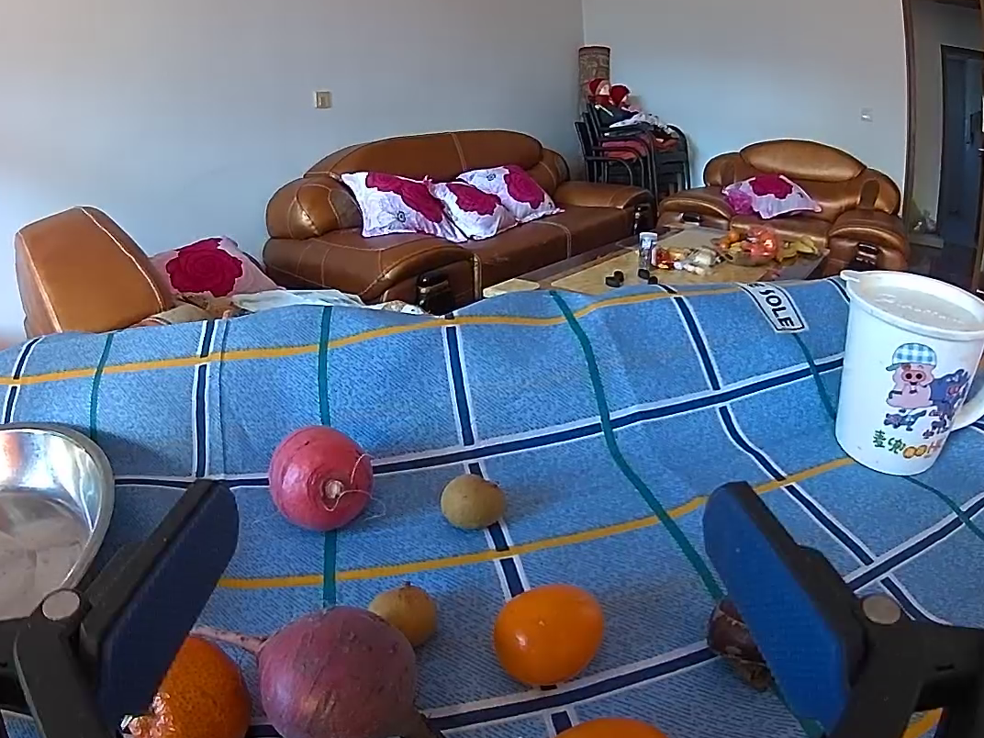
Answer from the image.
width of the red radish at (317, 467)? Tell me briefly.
About 4.8 cm.
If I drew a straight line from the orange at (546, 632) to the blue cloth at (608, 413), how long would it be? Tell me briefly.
Looks like 16.8 cm.
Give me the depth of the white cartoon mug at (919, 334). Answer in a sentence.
It's 21.4 cm away.
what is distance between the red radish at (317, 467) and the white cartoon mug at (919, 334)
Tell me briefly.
Around 29.8 cm.
